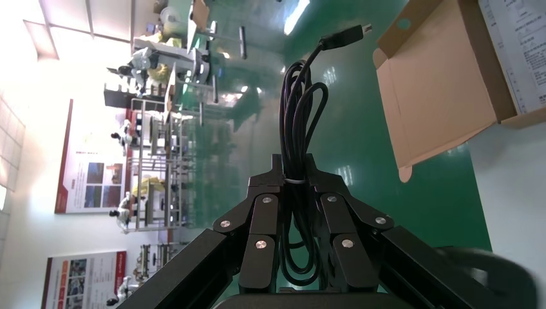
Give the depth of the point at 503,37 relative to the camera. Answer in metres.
Roughly 0.426 metres.

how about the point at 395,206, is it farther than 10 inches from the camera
Yes.

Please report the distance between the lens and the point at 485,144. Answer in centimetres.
Roughly 44.4 centimetres.

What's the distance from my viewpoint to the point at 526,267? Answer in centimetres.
Roughly 39.3 centimetres.

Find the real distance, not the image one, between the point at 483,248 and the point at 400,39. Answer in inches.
Roughly 15.4 inches.

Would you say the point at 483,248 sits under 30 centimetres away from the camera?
No.

